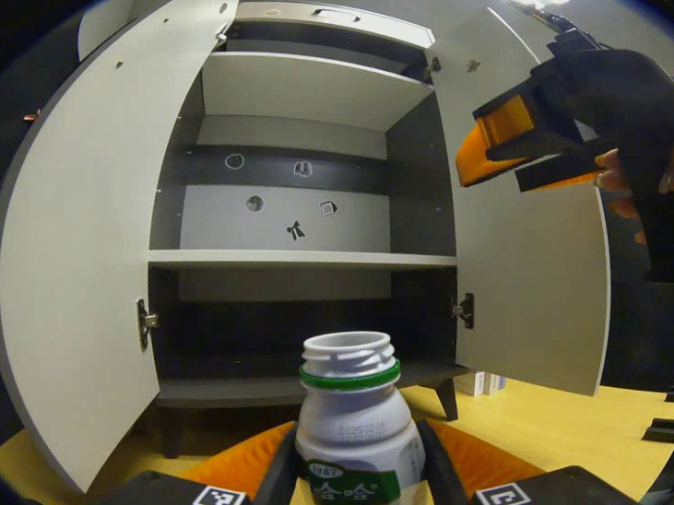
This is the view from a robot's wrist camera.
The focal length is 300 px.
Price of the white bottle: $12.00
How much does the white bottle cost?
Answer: The white bottle costs $12.00.
Please tell me whether the spot at (218, 124) or the spot at (132, 135) is farther from the camera.
Answer: The spot at (218, 124)
Depth of the table at (562, 428) from the viewer?
Answer: 32.2 cm
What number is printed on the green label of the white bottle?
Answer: 1987
Depth check: is the spot at (504, 472) in front of the spot at (246, 151) from the camera's point of view?
Answer: Yes
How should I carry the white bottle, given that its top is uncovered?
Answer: Keep it upright, gripping its body
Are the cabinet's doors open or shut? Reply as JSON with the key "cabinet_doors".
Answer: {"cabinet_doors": "open"}
How far would I have to move to get from the table at (562, 428) to the spot at (130, 328) in a straight line?
Answer: 69.7 cm
